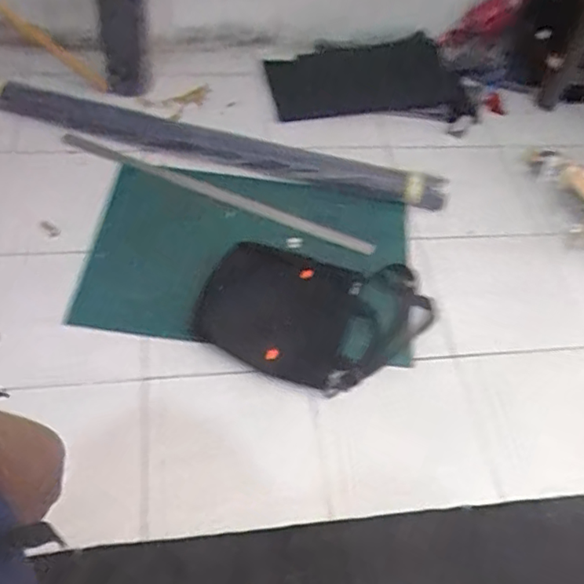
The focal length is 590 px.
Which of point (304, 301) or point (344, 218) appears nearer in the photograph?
point (304, 301)

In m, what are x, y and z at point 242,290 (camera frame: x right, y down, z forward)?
(-0.137, -0.003, 1.627)

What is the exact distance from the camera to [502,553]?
127.5cm

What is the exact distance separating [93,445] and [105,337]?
11.16 inches

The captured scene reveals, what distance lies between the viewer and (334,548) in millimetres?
1246

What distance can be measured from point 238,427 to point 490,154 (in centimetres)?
127.2

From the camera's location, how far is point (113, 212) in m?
1.72

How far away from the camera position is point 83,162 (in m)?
1.77

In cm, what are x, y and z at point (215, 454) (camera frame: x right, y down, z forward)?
(-17.6, 37.3, 136.4)

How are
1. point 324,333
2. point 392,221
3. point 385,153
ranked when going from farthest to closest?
point 385,153 → point 392,221 → point 324,333

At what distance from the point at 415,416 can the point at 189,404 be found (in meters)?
0.55

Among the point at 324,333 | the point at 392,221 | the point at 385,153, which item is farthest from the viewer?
the point at 385,153

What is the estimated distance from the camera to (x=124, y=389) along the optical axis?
144.3 cm

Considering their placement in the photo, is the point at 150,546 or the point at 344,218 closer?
the point at 150,546

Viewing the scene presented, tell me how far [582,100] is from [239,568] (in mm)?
2008

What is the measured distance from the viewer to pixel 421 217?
183.8 centimetres

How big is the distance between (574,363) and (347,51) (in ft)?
4.41

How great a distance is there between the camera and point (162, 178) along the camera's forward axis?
1.78 metres

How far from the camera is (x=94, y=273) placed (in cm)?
162.3

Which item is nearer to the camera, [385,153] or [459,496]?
[459,496]

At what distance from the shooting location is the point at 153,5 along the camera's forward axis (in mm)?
1918

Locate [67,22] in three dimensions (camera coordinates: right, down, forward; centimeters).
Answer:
(-66.7, -80.0, 175.8)

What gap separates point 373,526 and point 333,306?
0.56m
